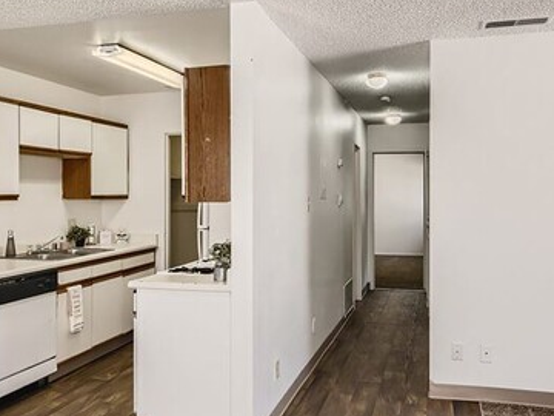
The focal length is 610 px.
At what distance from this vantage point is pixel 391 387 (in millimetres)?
4542

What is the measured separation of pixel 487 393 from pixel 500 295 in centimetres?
67

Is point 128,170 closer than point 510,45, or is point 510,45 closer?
point 510,45

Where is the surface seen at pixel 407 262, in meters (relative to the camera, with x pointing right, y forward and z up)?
(2.51, 12.25, -1.07)

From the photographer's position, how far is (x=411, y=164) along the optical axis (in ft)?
43.6

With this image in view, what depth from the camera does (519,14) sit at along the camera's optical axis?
12.1 feet

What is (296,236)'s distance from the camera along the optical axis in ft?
14.2

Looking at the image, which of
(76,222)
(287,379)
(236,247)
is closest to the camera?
(236,247)

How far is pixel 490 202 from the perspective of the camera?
425 cm

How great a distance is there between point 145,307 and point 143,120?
10.3 ft

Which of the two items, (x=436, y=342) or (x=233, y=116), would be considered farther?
(x=436, y=342)

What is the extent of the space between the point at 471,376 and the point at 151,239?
3.28 meters

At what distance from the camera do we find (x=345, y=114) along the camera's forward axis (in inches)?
268

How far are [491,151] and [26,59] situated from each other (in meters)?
3.46

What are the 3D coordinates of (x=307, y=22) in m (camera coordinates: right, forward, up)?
(0.18, 3.75, 1.12)

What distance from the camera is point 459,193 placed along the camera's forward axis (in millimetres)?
4290

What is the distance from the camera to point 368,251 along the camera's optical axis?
886 centimetres

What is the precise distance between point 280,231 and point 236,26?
51.0 inches

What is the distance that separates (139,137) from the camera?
20.4 feet

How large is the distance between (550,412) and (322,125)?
2751mm

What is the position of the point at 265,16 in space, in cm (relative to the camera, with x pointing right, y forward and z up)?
(-7, 353, 110)

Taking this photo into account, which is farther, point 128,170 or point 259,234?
point 128,170

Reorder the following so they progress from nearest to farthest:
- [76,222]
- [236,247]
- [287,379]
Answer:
[236,247] → [287,379] → [76,222]
